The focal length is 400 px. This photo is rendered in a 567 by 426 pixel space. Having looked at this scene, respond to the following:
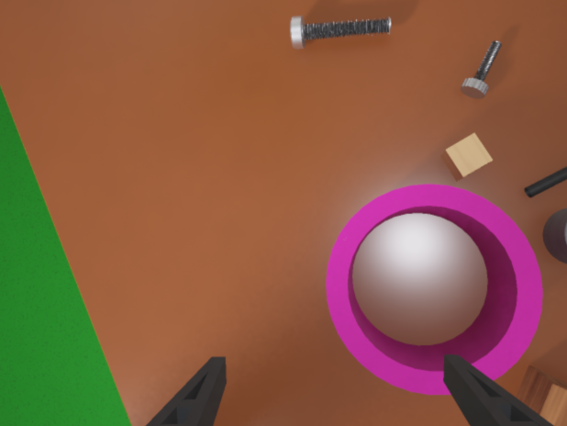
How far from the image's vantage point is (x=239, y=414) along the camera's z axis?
9.82 inches

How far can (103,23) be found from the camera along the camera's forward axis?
29.2cm

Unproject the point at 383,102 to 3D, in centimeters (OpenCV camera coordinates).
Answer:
(6.1, -6.8, 24.4)

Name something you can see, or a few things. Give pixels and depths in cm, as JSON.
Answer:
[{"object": "bolt", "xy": [333, 29], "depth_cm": 24.2}, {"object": "cube", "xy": [465, 157], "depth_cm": 21.5}]

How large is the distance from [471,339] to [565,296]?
60 mm

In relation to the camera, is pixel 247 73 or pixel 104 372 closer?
pixel 247 73

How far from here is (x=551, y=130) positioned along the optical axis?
22.2 centimetres

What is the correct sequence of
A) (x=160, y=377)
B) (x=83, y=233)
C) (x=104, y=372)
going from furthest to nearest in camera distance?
(x=104, y=372) > (x=83, y=233) > (x=160, y=377)

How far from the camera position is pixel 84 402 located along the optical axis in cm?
125.1

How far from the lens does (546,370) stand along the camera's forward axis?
0.21 meters

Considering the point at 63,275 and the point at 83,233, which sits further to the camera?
the point at 63,275

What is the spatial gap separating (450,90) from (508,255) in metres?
0.11

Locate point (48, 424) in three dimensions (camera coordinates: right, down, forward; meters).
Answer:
(-0.714, 0.643, 1.271)

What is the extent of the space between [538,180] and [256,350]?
192mm

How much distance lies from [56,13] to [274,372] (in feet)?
0.97

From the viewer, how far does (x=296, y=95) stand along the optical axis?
257 millimetres

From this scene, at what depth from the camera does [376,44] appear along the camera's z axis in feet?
0.81

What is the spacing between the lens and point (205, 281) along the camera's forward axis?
26.0cm
